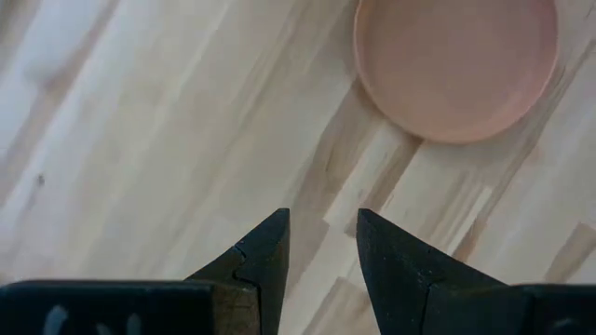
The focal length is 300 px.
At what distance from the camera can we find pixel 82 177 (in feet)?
0.933

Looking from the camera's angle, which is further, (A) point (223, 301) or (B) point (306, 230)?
(B) point (306, 230)

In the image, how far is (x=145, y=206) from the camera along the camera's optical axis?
0.289m

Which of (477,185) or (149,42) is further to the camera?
(477,185)

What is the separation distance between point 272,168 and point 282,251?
0.689 ft

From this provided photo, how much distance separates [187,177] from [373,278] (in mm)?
238

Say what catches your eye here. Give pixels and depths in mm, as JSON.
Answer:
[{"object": "terracotta plate", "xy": [455, 64], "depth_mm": 289}]

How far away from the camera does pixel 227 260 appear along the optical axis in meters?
0.067

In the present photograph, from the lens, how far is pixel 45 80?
0.276 meters

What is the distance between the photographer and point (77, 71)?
27.7cm

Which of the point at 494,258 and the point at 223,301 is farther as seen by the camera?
the point at 494,258

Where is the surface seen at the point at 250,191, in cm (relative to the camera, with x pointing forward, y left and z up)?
(29.1, 4.7, -2.0)

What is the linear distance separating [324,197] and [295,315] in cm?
12.3

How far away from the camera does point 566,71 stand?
293 mm

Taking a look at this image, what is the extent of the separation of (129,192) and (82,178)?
46 mm

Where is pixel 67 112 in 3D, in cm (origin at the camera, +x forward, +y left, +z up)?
(27.9, 21.7, 5.4)

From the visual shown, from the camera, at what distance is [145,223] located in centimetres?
29.0

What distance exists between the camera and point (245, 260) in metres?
0.067
